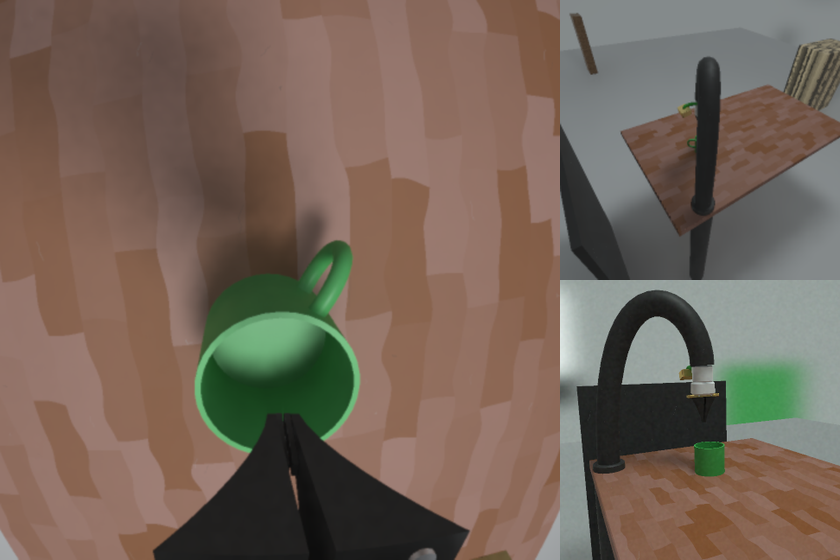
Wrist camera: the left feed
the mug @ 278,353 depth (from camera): 271 mm
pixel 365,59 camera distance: 233 mm
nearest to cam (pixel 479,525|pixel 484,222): pixel 484,222
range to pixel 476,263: 275 mm
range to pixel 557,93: 250 mm
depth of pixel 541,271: 283 mm
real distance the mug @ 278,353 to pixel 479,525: 316 mm
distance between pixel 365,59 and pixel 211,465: 309 mm
